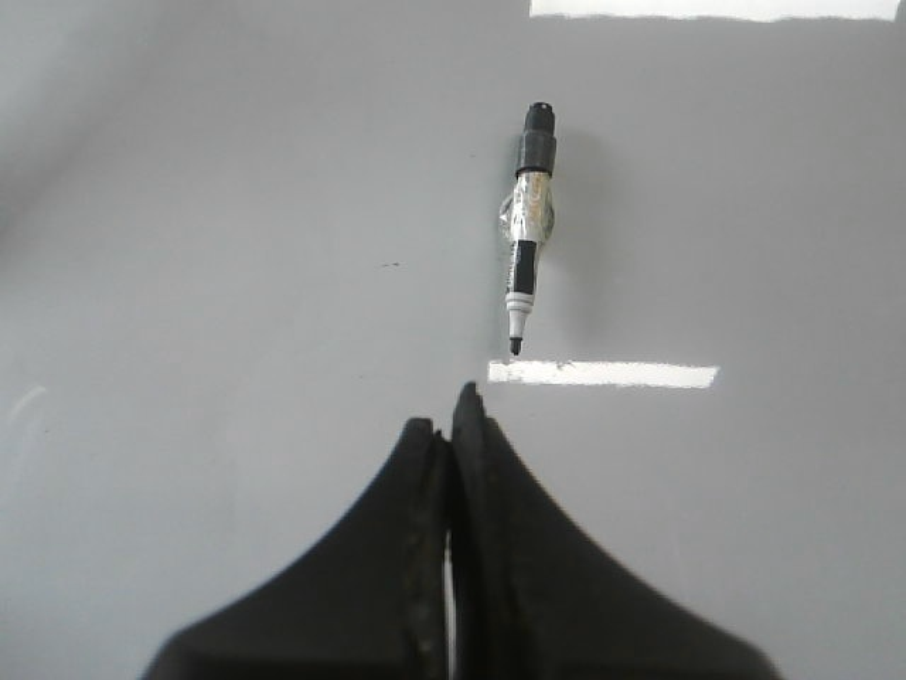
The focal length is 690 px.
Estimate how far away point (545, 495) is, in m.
0.095
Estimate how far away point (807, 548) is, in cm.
35.5
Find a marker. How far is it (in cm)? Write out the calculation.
Location: (527, 218)
Endpoints: (500, 228), (551, 229)
Apparent span = sqrt((551 - 500)^2 + (229 - 228)^2) = 51 px
True span: about 2.7 cm
Depth = focal length * true span / apparent span = 690 * 2.7 / 51 = 36.5 cm
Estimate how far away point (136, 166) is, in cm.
38.9
